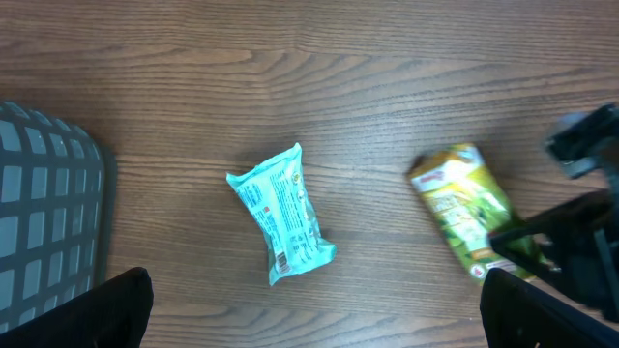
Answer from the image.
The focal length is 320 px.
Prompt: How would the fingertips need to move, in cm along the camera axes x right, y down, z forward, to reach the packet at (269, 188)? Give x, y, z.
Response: -4.1, -2.0, 22.0

